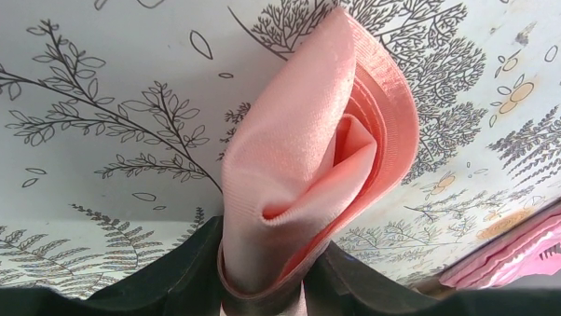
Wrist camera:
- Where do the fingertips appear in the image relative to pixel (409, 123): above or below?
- below
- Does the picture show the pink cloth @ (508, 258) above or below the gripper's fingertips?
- below
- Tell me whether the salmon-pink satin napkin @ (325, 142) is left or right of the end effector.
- right
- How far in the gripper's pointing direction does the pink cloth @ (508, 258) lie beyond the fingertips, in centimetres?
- 7.3 cm
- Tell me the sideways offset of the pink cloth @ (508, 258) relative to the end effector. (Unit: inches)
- 8.5 in right
